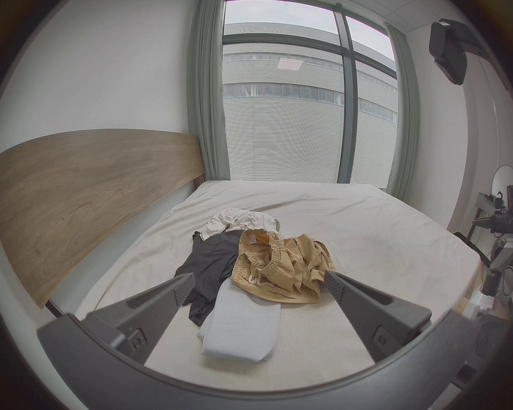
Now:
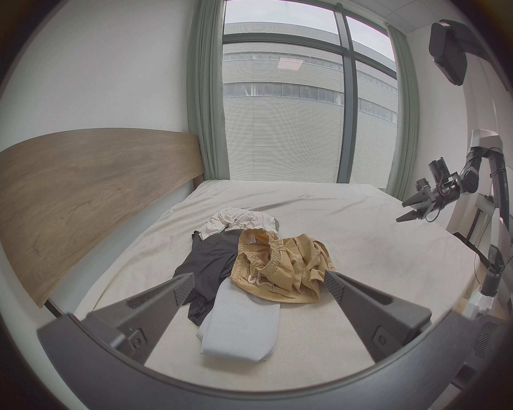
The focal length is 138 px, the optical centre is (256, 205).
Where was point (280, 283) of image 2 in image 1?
[281, 284]
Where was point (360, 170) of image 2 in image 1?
[360, 170]
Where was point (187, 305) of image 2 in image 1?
[188, 305]
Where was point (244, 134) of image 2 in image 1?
[245, 134]
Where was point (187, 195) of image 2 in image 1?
[187, 195]
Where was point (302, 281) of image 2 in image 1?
[303, 281]
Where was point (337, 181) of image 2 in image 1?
[338, 181]
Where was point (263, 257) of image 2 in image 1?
[263, 258]
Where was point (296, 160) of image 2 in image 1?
[297, 161]
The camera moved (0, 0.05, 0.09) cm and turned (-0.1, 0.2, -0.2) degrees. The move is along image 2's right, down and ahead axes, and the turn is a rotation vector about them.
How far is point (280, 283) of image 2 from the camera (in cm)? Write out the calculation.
Same point in image 1: (281, 284)
Lens distortion: too large to triangulate
Estimated depth ≈ 32.4 cm
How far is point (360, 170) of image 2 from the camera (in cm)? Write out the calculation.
Same point in image 1: (360, 170)
Lens distortion: too large to triangulate
Estimated depth ≈ 139.9 cm
